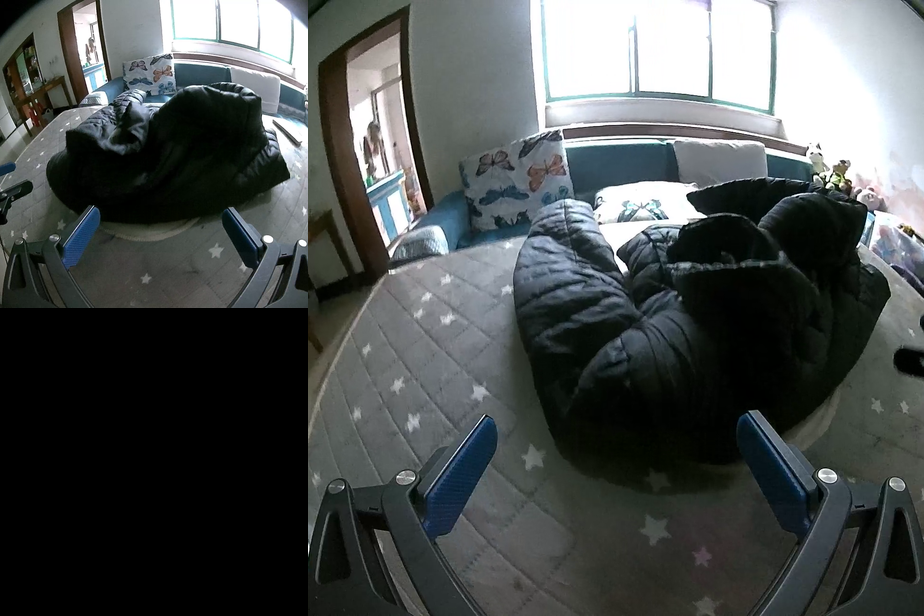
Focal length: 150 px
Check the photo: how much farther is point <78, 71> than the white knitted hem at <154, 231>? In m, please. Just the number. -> 1.56
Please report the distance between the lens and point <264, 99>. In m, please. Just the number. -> 1.04
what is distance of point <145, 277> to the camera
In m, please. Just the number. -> 0.14
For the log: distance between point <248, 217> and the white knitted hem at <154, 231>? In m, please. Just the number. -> 0.15
